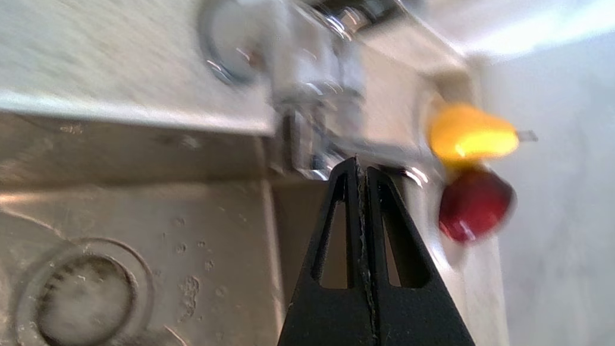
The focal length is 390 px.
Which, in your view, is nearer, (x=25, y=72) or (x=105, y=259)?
(x=25, y=72)

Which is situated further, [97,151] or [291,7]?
[97,151]

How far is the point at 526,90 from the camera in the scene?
1.562 feet

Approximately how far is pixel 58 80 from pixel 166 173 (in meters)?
0.228

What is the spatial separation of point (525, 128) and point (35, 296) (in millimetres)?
548

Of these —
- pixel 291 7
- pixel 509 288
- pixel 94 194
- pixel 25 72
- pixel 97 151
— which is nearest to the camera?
pixel 25 72

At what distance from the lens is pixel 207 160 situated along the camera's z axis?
0.342 metres

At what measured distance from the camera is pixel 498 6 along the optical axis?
1.131 feet

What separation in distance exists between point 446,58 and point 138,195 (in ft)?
1.234

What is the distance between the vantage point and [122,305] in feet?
1.283

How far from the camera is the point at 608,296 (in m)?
0.419

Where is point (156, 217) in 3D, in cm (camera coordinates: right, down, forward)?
(-16.6, 4.9, 43.3)

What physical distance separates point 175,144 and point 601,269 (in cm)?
46.7

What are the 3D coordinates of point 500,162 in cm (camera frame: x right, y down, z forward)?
(24.8, -1.3, 49.3)

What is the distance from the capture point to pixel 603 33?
1.406 ft

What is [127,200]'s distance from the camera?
410mm

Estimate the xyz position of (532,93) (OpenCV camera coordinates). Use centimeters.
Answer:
(27.6, -9.8, 47.1)

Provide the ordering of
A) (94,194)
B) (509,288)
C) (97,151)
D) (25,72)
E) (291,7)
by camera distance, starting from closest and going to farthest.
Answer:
(25,72), (291,7), (97,151), (94,194), (509,288)

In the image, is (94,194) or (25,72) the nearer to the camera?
(25,72)

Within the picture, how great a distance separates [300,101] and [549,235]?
418 millimetres

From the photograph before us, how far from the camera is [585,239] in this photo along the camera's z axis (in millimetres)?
434

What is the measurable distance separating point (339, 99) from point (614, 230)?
1.361 ft

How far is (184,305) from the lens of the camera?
0.441 metres
